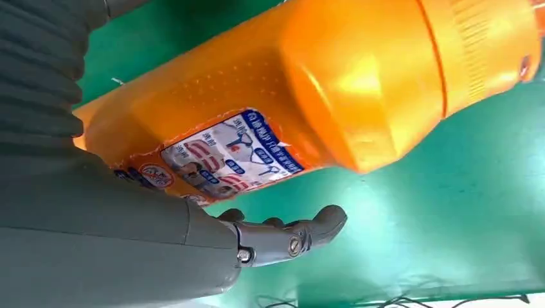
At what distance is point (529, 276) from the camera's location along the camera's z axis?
447 millimetres

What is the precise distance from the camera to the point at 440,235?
31.6 cm

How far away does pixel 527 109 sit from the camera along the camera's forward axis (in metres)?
0.165

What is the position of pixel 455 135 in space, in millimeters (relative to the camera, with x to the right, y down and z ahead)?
(122, -14, 184)

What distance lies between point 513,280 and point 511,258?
0.125 m

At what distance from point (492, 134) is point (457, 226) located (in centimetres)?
15.8

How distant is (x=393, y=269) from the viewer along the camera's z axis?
41.3 cm

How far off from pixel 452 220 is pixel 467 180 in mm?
81

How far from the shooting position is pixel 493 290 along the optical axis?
1.715 ft

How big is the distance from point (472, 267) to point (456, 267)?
0.028 meters

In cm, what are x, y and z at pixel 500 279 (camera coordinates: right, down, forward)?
(38.4, 20.8, 46.4)

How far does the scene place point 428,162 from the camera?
206 mm

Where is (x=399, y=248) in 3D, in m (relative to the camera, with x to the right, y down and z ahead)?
(0.158, 0.115, 0.345)

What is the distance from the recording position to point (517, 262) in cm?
39.5

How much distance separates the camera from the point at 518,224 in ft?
0.972

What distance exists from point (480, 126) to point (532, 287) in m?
0.527

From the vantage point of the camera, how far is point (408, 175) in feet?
0.717

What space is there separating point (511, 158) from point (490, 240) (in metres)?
0.186
